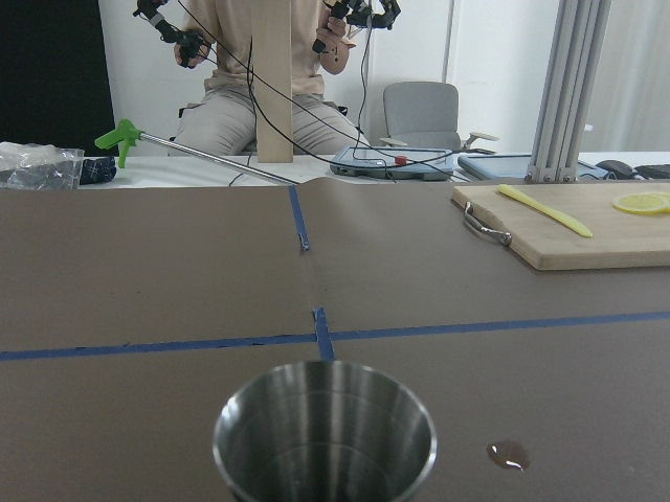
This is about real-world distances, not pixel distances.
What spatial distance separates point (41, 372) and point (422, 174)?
3.135 feet

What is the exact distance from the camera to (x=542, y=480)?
23.6 centimetres

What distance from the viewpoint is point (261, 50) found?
118.9 centimetres

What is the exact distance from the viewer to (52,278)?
42.5 cm

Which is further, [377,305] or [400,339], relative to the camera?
[377,305]

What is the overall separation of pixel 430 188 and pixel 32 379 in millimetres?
549

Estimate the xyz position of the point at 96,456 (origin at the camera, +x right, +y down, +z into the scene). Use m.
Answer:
(-0.121, 0.103, 0.245)

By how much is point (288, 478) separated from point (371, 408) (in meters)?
0.031

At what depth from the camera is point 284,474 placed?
0.131 metres

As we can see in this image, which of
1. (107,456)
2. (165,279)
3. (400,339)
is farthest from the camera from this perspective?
(165,279)

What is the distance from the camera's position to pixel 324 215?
0.588 m

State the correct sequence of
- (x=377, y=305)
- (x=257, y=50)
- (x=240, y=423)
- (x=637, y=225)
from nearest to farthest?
(x=240, y=423)
(x=377, y=305)
(x=637, y=225)
(x=257, y=50)

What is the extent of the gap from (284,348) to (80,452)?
0.133 m

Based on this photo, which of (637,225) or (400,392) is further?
(637,225)

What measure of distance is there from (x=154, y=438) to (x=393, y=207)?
1.419 feet

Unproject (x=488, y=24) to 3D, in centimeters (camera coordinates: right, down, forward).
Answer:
(79.5, -119.5, 253.3)

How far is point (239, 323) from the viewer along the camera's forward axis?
36.2 centimetres

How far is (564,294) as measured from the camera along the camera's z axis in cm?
41.5

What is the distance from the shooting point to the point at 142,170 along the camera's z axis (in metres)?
1.184

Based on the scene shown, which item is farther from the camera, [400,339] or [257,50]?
[257,50]

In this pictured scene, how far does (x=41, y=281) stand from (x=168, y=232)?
0.140m

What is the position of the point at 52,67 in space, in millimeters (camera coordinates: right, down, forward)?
(-1259, -831, 2159)

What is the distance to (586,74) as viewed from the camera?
2.197ft
